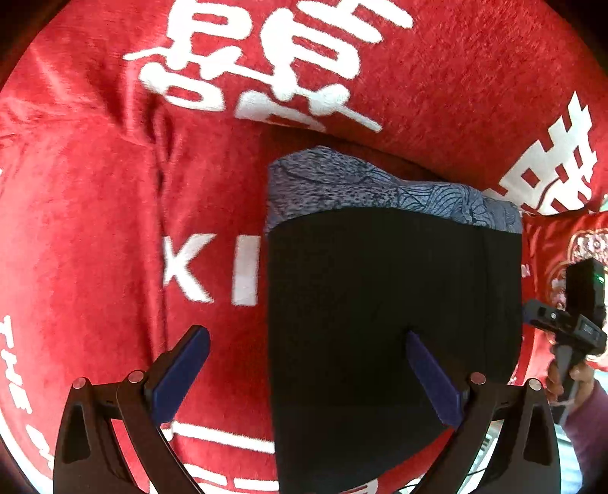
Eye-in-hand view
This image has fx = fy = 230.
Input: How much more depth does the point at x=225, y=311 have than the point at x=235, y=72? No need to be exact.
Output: Estimated 0.05 meters.
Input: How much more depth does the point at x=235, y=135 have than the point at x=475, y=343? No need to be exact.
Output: Estimated 0.04 meters.
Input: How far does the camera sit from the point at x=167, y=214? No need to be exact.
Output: Roughly 0.16 meters.
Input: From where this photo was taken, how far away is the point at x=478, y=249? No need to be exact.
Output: Approximately 0.14 meters.
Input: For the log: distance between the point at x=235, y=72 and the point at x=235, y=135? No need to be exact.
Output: approx 0.07 meters
